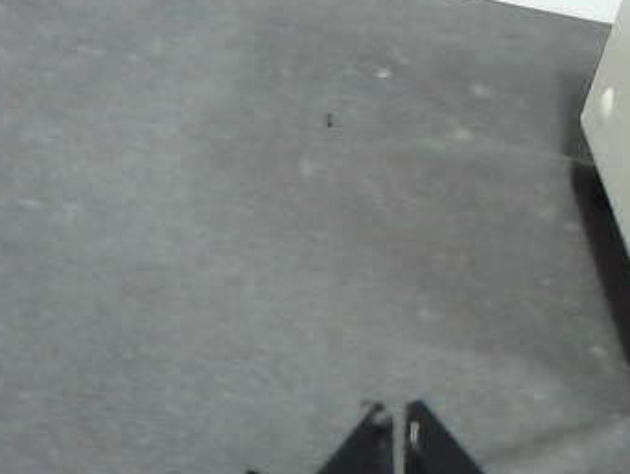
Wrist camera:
More than 350mm between the camera and the spot at (216, 34)?
Yes.
How far is the spot at (503, 56) located from the spot at (216, 34) in millimeters?
About 198mm.
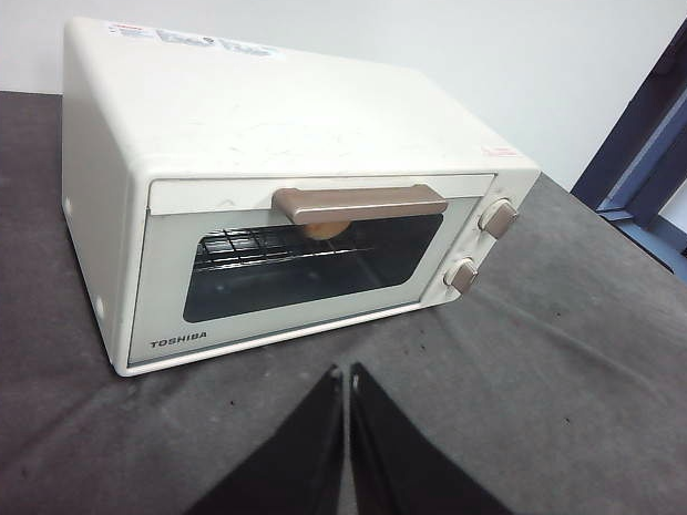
More than 1000mm between the camera and the spot at (635, 470)?
No.
How far is the spot at (118, 146) located from the spot at (348, 31) in millimeters?
About 621mm.
